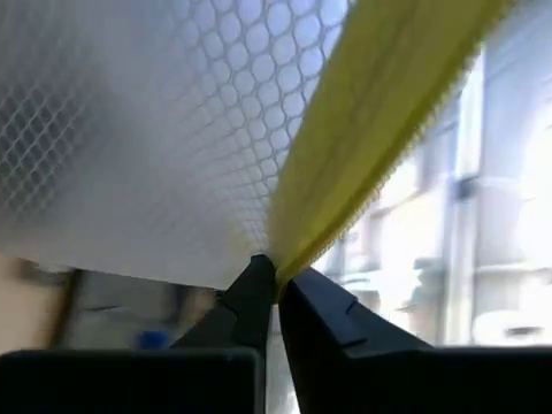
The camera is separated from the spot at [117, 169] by 0.5 ft.
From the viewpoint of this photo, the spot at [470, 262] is 10.4 ft away.
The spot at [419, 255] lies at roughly 12.5 ft from the camera.
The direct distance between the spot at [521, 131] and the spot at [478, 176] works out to 1.5 ft.
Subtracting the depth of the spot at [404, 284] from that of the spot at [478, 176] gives -1.8 ft.
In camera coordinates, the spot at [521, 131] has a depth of 10.0 ft.
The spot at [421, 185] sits 13.1 ft from the camera.
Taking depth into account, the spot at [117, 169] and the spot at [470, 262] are 11.4 ft apart.
